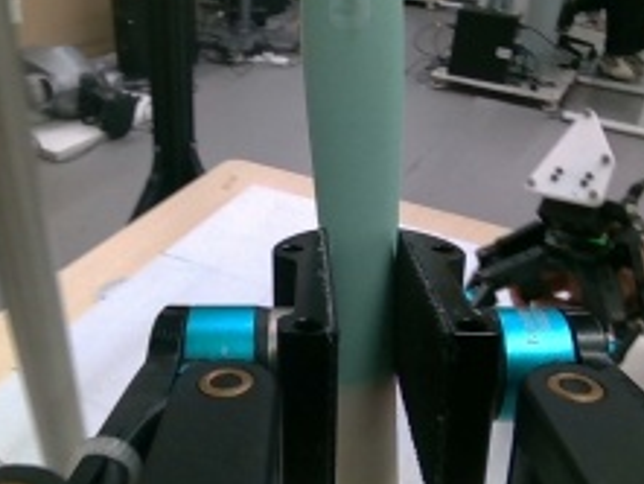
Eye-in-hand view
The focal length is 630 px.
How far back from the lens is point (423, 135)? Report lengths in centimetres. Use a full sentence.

In camera coordinates, point (423, 135) has a depth of 280.6 centimetres.

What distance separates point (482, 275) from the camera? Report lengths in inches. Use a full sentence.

In this image, the depth of point (482, 275) is roughly 19.1 inches.

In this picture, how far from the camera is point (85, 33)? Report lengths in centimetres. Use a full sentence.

Along the camera's viewing axis, point (85, 33) is 317.8 centimetres out.

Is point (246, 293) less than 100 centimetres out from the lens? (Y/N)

Y

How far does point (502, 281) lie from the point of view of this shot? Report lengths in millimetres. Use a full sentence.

In camera coordinates, point (502, 281) has a depth of 477 millimetres.

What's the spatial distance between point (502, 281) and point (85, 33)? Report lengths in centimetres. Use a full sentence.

The distance of point (502, 281) from point (85, 33) is about 320.4 centimetres.

